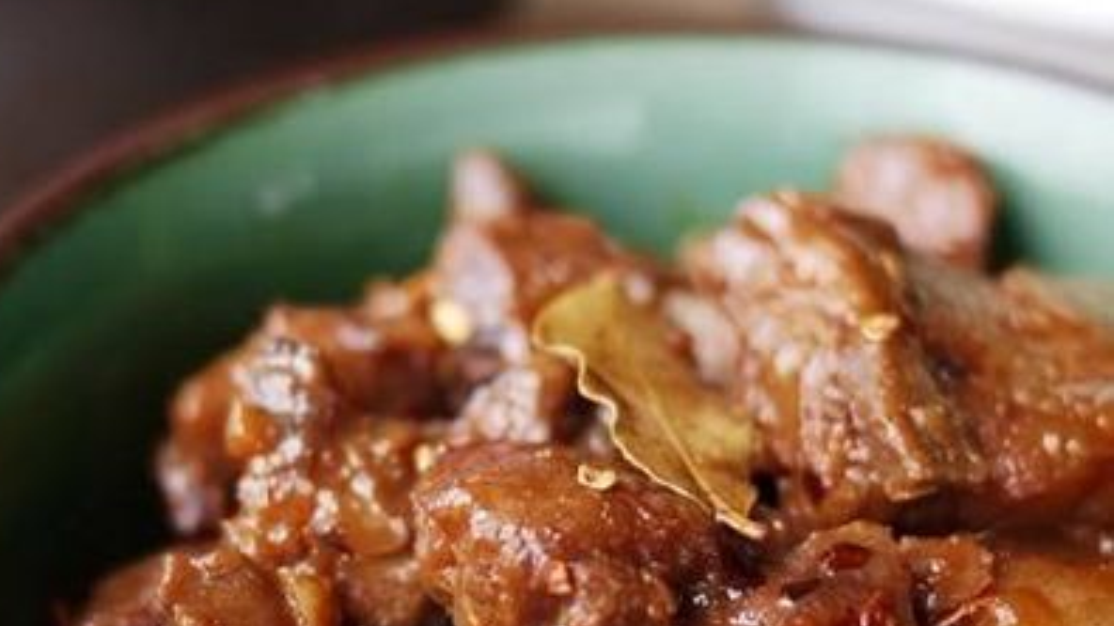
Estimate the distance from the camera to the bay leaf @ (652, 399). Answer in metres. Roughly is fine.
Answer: 0.34 meters, roughly.
